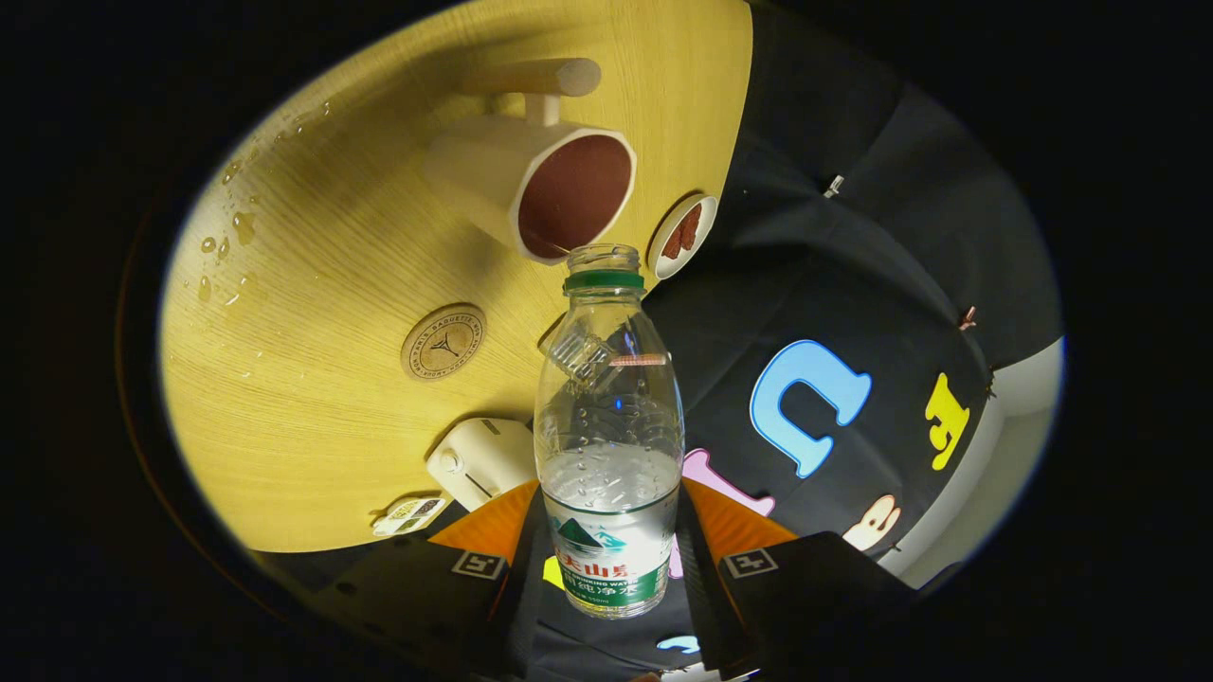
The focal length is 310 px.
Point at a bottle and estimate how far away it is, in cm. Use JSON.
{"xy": [608, 403], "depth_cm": 9.9}
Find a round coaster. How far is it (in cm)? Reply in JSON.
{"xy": [443, 339], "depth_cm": 24.0}
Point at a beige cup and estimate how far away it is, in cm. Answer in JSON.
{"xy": [570, 176], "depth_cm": 15.1}
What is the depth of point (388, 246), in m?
0.148
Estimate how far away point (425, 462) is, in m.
0.327
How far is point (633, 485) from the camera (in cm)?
9.6
